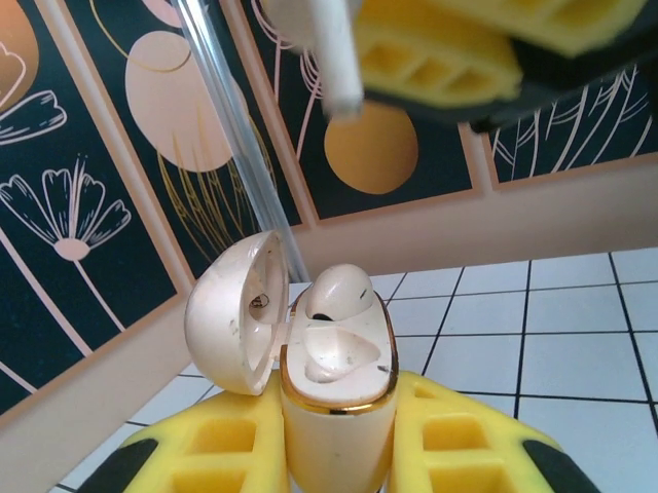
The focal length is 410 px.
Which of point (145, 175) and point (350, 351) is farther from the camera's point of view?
point (145, 175)

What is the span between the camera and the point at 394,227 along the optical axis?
0.77 m

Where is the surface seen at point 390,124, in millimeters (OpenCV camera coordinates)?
(108, -212, 695)

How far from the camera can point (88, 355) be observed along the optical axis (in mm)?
538

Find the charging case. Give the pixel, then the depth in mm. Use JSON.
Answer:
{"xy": [337, 437], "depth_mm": 67}

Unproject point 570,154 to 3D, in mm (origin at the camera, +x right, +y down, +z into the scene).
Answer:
(357, -139, 592)

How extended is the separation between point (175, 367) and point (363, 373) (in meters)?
0.65

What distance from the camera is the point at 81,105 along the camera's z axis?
575 mm

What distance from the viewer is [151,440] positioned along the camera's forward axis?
0.06 m

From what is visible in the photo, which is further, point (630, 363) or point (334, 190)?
point (334, 190)

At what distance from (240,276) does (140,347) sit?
23.77 inches

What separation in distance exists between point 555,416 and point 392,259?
468 mm

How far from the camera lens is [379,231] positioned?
783mm

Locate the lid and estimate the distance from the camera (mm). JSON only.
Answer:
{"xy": [231, 308], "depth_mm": 69}

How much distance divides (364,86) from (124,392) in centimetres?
61.0

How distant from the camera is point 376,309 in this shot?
0.09 metres

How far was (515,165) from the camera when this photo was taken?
2.071ft

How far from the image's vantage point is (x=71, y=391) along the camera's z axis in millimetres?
514

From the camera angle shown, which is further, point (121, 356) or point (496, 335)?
point (121, 356)
